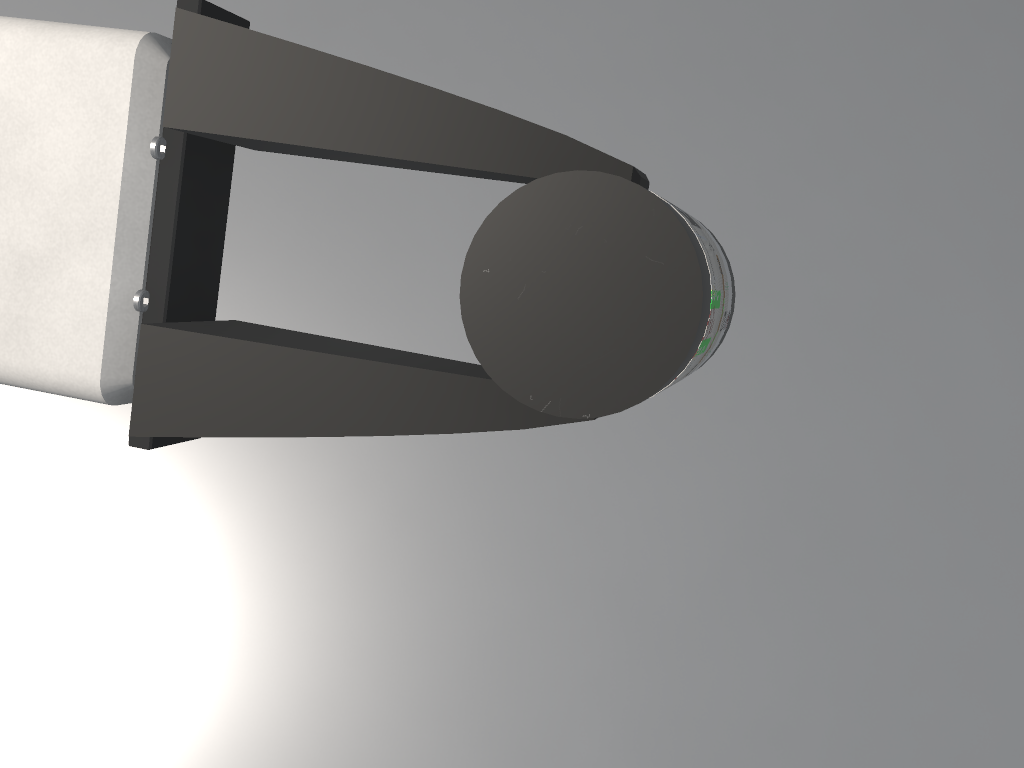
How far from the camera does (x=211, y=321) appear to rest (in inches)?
11.33

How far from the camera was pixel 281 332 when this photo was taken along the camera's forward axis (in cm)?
28.6

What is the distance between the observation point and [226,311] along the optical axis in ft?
1.446

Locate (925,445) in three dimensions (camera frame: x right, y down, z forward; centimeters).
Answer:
(14.5, 2.2, 42.2)

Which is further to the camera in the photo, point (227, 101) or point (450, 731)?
point (450, 731)

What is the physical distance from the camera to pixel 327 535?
0.416 m

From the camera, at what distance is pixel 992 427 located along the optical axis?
1.389 ft

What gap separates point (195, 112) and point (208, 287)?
0.154ft

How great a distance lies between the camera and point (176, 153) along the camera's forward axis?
0.265m

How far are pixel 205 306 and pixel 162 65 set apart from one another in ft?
0.184

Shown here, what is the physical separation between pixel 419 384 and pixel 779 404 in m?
0.210

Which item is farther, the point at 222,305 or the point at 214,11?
the point at 222,305

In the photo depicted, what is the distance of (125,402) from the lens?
0.278 m

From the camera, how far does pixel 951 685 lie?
1.304 ft

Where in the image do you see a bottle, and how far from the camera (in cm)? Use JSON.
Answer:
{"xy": [593, 294], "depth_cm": 20.3}

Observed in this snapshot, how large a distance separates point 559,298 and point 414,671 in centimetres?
23.0

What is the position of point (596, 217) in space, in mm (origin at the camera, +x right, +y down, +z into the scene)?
(14, -28, 202)

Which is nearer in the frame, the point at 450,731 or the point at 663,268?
the point at 663,268
